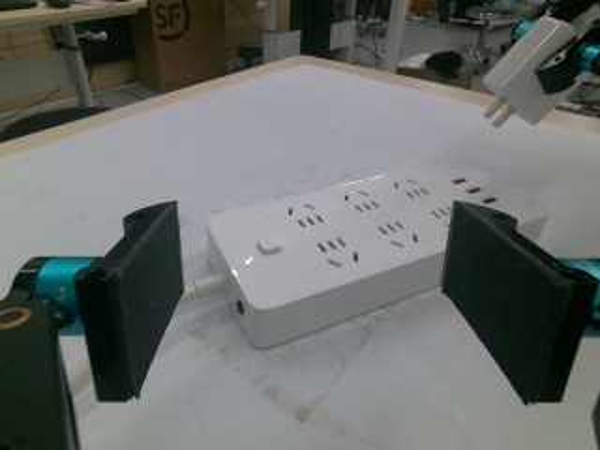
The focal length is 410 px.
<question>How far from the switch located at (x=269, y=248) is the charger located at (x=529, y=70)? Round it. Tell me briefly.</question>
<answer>About 20 cm.</answer>
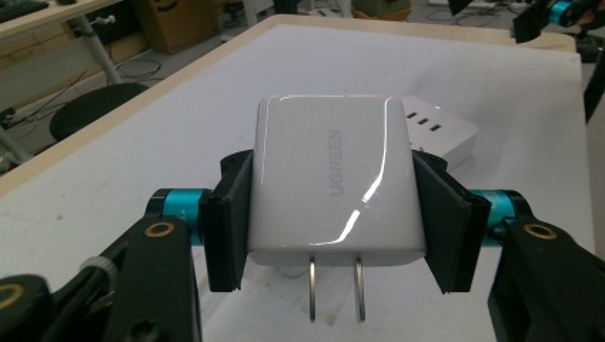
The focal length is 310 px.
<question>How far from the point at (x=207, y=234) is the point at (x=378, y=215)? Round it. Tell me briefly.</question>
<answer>About 4 cm.</answer>
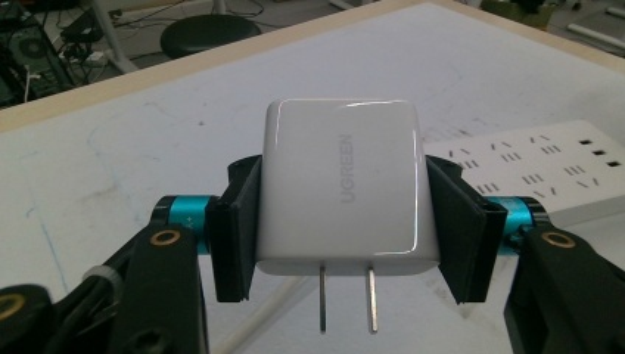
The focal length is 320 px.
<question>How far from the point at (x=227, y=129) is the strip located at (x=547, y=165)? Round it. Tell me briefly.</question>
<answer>About 28 cm.</answer>
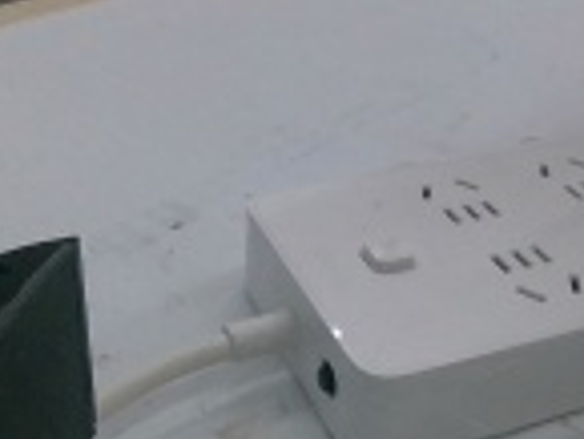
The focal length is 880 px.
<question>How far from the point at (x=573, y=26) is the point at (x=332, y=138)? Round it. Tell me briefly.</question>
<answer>About 20 cm.</answer>
